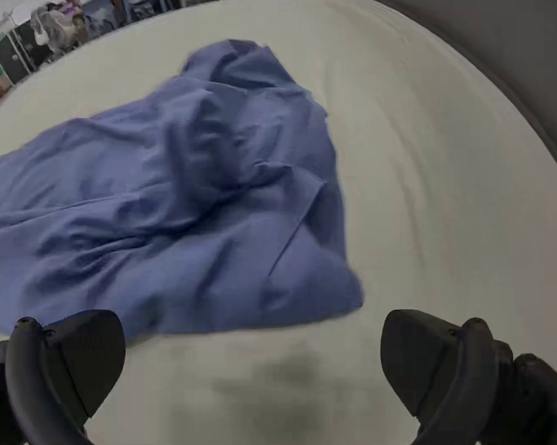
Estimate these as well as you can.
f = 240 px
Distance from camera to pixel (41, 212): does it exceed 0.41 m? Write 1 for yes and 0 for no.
0

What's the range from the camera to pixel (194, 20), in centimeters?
Around 45.8 cm.

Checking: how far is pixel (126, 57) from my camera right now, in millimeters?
Around 361 mm.

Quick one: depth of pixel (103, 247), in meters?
Around 0.160 m.

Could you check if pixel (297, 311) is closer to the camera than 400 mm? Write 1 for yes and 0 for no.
1

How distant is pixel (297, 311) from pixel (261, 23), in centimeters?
Around 54.9 cm.

